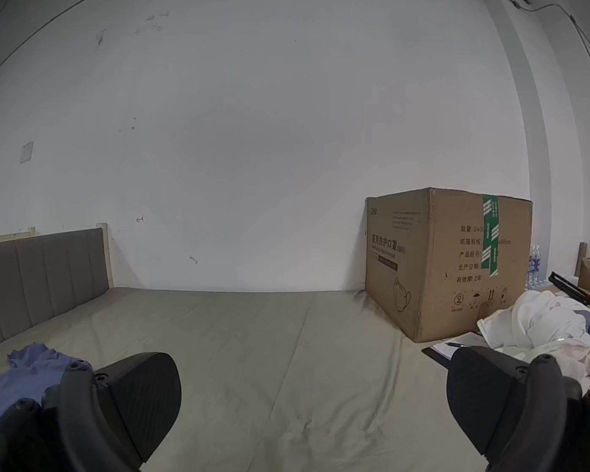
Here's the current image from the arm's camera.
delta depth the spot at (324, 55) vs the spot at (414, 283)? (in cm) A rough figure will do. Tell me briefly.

Roughly 43 centimetres.

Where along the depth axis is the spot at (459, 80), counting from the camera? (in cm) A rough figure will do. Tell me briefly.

The camera is 113 centimetres from the spot at (459, 80).

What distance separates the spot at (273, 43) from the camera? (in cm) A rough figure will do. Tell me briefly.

112 centimetres, roughly.

